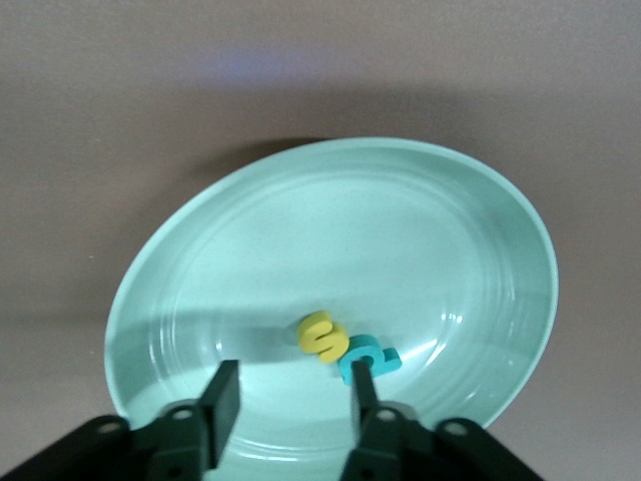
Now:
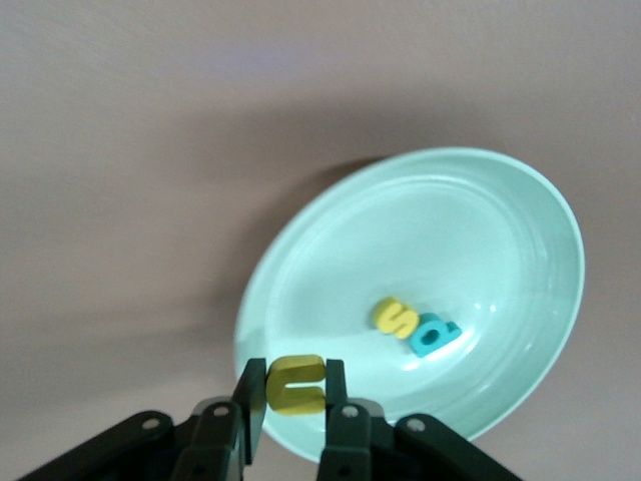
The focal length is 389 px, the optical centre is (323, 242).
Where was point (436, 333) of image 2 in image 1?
[370, 360]
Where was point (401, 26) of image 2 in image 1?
out of view
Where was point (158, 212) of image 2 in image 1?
[21, 161]
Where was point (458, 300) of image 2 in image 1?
[402, 325]
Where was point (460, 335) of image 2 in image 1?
[399, 365]
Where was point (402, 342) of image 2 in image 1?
[326, 366]
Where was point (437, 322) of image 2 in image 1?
[373, 347]
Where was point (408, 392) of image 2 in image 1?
[331, 420]
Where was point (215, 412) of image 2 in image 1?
on the gripper
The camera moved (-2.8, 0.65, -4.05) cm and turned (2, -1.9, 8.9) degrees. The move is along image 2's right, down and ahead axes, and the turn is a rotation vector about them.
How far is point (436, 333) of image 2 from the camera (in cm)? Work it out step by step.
In image 1: (370, 360)
Lens distortion: small
Corrected for the turn = (370, 360) rotated by (-2, 1.9, -8.9) degrees = (403, 366)
Shift in x = 403 - 436 = -33 px
Pixels from centre = 403 - 323 = 80 px
Depth = (focal length * move right - pixels from centre * move ahead) / shift = (389 * (-2.8) - 80 * (-4.05)) / (-33) = (-1089.2 - (-324)) / (-33) = -765.2 / (-33) = 23.2 cm
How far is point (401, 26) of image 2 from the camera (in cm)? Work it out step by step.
In image 1: out of view, so can't triangulate
Estimated depth ≈ 17.3 cm
